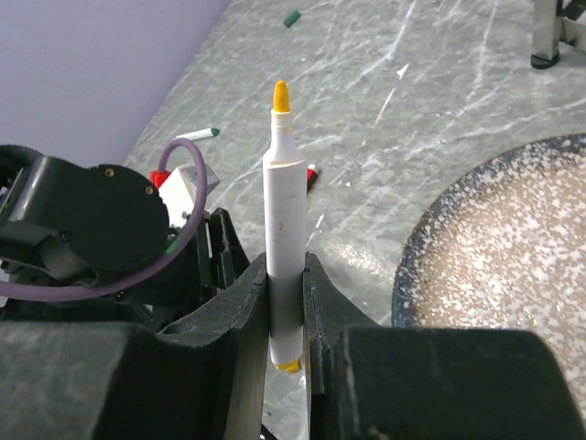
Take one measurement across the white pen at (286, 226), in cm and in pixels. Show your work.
True size ≈ 1.3 cm
Edges: (265, 226), (306, 226)
Apparent size = 306 − 265 = 41 px
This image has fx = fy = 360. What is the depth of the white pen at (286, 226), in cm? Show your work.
Distance = focal length × true size ÷ apparent size = 360 × 1.3 ÷ 41 = 11.4 cm
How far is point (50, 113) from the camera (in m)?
0.639
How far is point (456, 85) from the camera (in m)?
0.390
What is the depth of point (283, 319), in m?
0.127
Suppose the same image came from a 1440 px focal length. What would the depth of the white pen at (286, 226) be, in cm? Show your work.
Distance = focal length × true size ÷ apparent size = 1440 × 1.3 ÷ 41 = 45.7 cm
